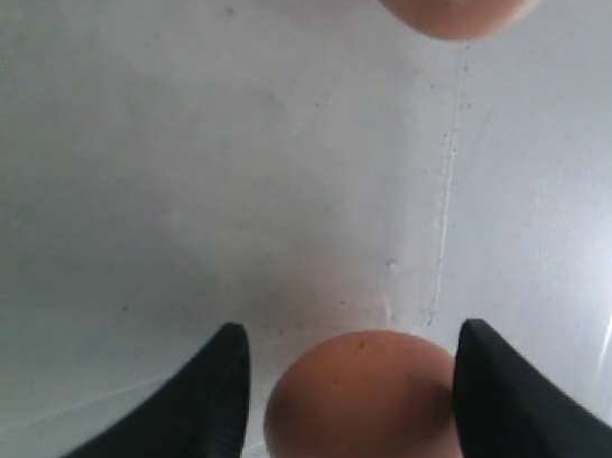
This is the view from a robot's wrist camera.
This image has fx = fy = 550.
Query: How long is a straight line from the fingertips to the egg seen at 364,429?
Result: 0.6 in.
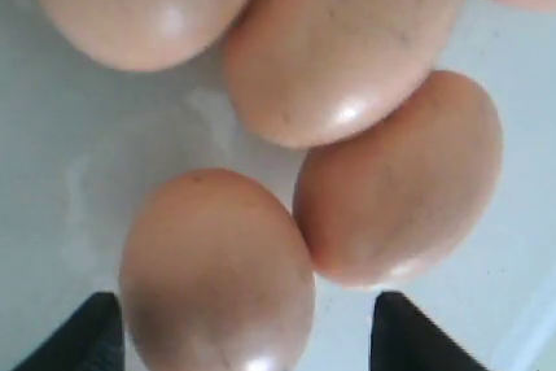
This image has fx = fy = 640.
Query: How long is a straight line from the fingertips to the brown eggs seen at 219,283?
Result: 0.5 in.
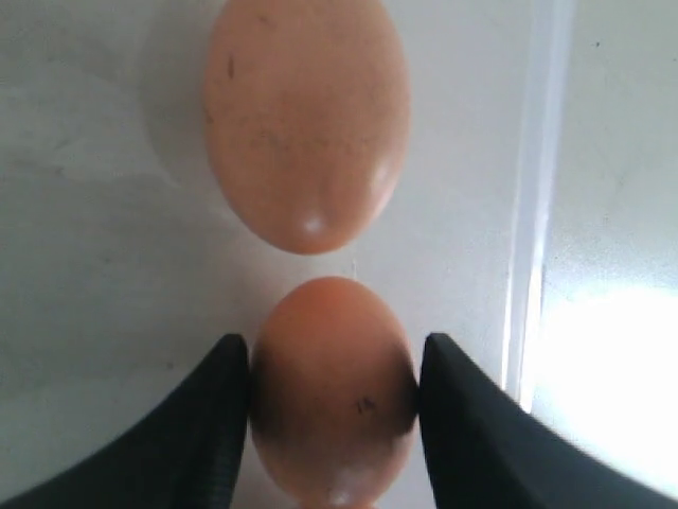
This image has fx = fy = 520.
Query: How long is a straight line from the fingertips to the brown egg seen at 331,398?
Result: 0.7 in.
